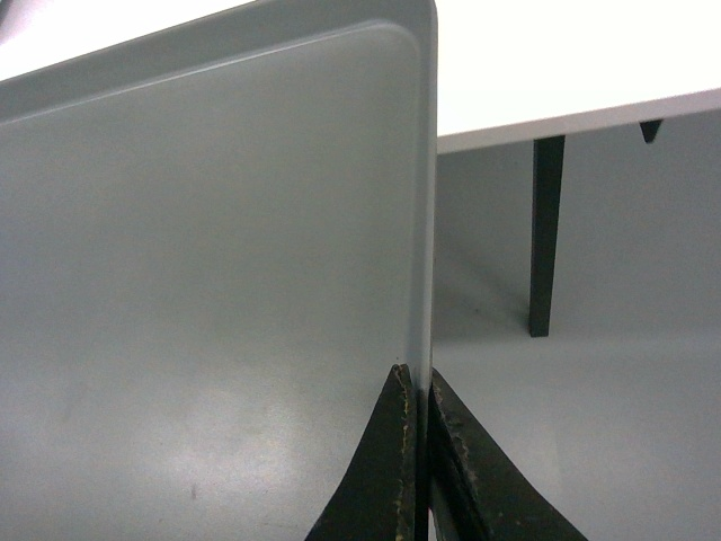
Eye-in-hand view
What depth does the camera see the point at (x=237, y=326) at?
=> around 0.132 m
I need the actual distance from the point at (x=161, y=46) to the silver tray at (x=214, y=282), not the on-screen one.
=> around 0.125 m
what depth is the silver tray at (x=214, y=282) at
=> around 0.142 m
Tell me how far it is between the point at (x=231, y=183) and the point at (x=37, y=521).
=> around 0.116 m
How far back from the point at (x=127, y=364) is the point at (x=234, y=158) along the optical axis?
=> around 0.028 m
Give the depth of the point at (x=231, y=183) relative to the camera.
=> around 0.161 m
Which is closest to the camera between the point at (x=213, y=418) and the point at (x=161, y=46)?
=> the point at (x=213, y=418)
